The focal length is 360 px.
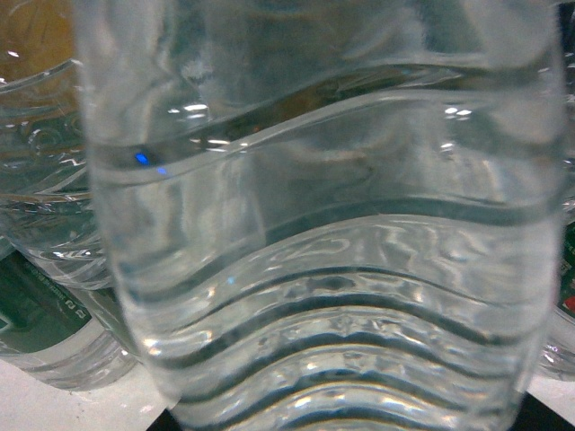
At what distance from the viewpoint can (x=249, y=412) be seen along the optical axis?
0.08m

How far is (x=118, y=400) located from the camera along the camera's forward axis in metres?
0.22

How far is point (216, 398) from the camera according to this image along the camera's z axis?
8.1cm

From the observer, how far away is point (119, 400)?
218mm

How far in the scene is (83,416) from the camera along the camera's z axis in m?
0.21

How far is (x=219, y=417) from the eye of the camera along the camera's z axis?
77 mm

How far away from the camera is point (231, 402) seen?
8.0 cm

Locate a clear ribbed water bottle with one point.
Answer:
(314, 233)
